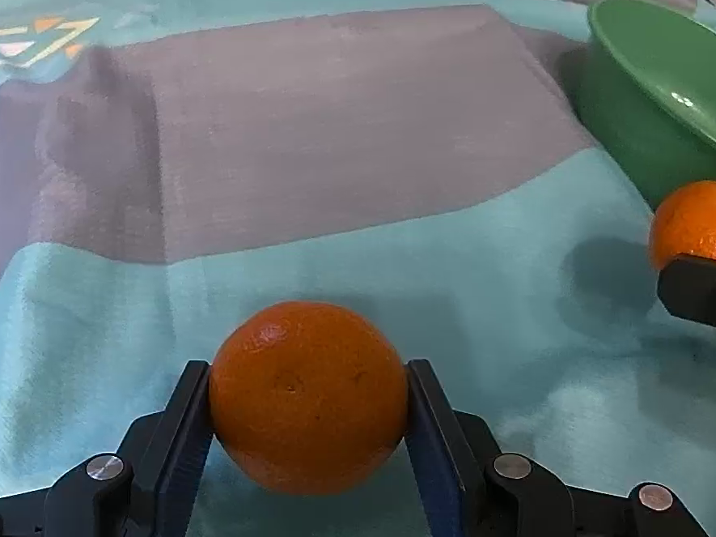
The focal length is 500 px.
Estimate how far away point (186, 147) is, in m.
0.264
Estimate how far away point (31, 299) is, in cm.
17.1
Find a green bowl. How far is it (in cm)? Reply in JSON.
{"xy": [676, 84], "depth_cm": 31.4}
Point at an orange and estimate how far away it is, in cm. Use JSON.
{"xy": [307, 391], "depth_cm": 9.4}
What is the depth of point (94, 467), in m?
0.074
